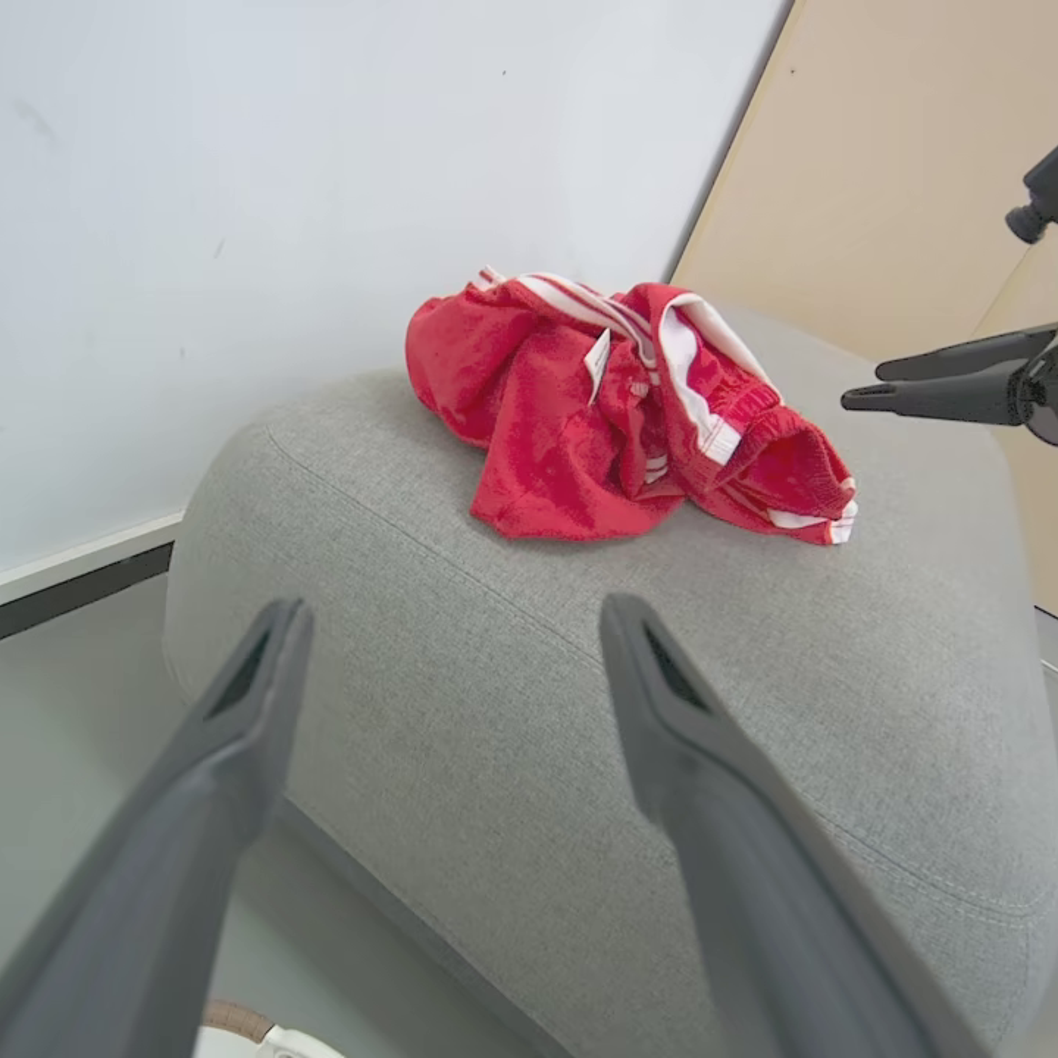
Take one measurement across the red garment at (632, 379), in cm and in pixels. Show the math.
Physical size: about 13.5 cm
Edges: (626, 536), (637, 286)
Size in pixels = sqrt((637 - 626)^2 + (536 - 286)^2) = 250 px
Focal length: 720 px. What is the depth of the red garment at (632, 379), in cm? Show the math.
Distance = focal length * physical size / size in pixels = 720 * 13.5 / 250 = 38.9 cm
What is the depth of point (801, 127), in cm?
122.0
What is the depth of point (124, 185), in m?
0.533
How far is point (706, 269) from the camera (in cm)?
141.1
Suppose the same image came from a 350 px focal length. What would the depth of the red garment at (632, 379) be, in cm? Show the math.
Distance = focal length * physical size / size in pixels = 350 * 13.5 / 250 = 18.9 cm
